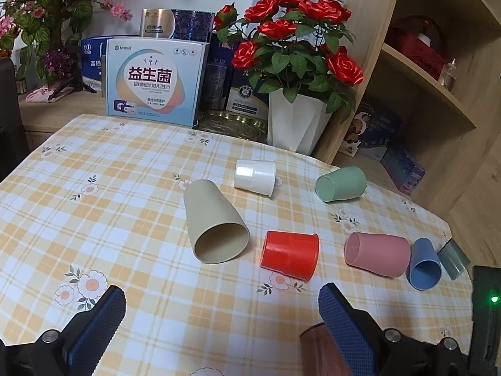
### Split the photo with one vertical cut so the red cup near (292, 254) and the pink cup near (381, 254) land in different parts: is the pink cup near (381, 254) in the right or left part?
Right.

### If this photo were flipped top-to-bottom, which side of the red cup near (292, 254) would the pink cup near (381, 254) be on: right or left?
Right.

